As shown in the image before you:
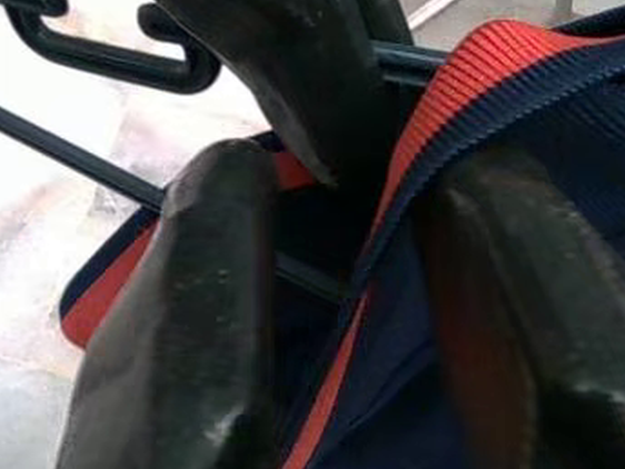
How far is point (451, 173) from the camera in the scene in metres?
0.077

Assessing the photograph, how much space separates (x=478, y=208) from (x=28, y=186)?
0.867 metres

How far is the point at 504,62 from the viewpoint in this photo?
0.083 m

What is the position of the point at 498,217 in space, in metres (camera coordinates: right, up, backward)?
(0.017, 0.002, -0.070)

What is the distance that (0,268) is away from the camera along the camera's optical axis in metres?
0.819

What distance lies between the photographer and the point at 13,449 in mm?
742

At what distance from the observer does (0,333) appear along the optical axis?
2.615 feet

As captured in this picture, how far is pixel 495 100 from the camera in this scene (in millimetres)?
80

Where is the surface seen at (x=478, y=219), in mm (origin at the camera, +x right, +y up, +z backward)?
(16, 2, -71)

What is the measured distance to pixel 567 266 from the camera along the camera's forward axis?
0.065 m

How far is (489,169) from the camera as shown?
7.5 centimetres

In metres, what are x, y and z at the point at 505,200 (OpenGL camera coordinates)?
(0.018, 0.003, -0.071)

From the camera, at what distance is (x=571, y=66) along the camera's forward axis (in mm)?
82
